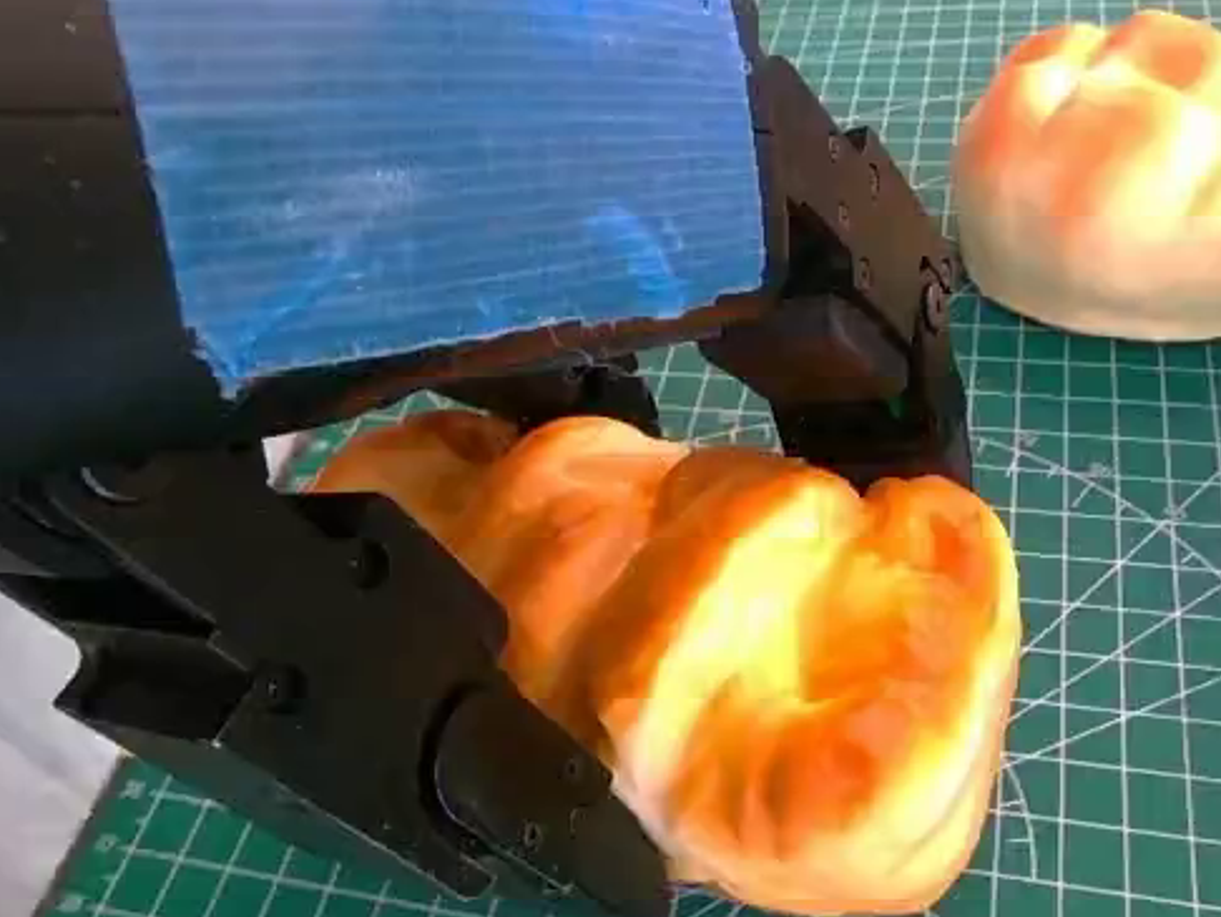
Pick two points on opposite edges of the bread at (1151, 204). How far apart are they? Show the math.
Real size ≈ 6.6 cm
Endpoints: (1151, 11), (1151, 340)
Apparent size = 340 - 11 = 329 px
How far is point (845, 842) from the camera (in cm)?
10.1
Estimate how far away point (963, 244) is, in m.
0.214
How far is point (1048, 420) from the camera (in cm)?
19.8
